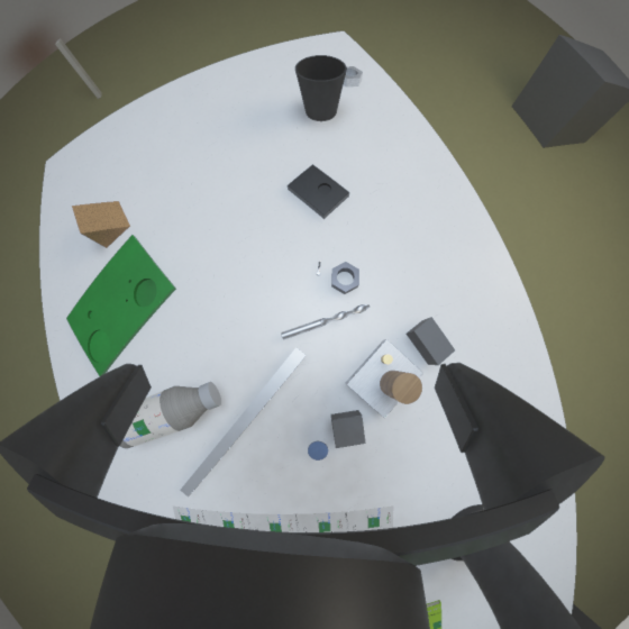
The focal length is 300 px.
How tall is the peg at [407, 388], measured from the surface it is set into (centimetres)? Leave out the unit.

6.1

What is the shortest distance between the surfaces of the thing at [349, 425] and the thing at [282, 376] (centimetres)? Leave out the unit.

6.6

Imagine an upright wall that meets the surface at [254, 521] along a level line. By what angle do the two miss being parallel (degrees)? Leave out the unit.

90

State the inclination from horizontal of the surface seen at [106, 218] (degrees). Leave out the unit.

51

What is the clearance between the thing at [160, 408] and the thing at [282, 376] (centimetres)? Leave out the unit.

2.6

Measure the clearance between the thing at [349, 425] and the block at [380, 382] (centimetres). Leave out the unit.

1.3

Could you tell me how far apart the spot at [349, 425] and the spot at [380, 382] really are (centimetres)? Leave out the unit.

5.8

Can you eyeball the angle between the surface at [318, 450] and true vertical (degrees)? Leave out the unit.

90

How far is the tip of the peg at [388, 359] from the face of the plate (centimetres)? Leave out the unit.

1.5

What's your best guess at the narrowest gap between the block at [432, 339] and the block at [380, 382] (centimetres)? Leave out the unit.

1.6

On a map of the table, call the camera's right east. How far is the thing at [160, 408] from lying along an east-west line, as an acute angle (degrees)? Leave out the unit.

23

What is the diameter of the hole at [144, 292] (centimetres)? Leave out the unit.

3.9

